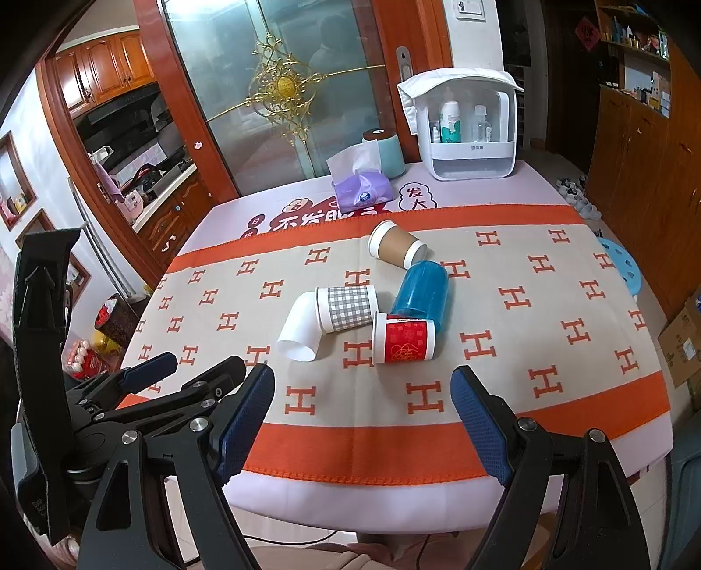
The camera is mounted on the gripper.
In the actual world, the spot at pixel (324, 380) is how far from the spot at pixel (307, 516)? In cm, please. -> 20.3 centimeters.
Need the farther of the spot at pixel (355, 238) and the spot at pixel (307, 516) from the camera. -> The spot at pixel (355, 238).
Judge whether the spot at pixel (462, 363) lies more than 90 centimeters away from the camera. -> No.
